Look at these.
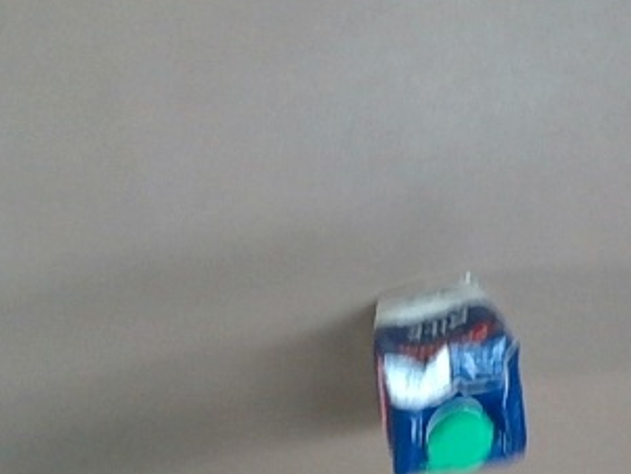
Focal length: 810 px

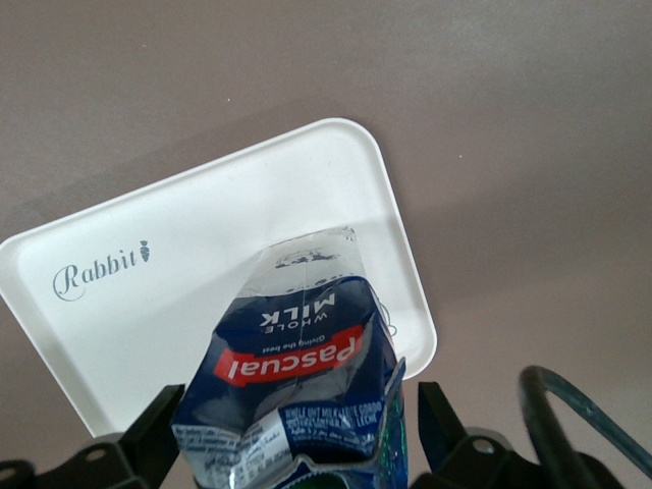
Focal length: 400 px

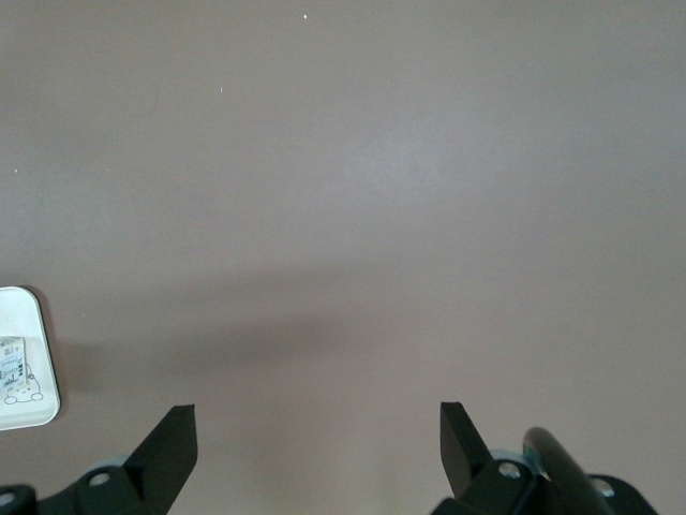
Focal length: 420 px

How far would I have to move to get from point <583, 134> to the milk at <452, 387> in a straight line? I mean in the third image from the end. Point <583, 134> and the milk at <452, 387> sit about 10 inches from each other.
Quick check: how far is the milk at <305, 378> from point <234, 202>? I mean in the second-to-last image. The estimated distance from point <234, 202> to the milk at <305, 378> is 8 inches.
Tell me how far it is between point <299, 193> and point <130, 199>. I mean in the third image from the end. The vector from point <299, 193> to point <130, 199> has a length of 5 inches.
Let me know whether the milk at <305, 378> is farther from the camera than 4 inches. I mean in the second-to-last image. yes
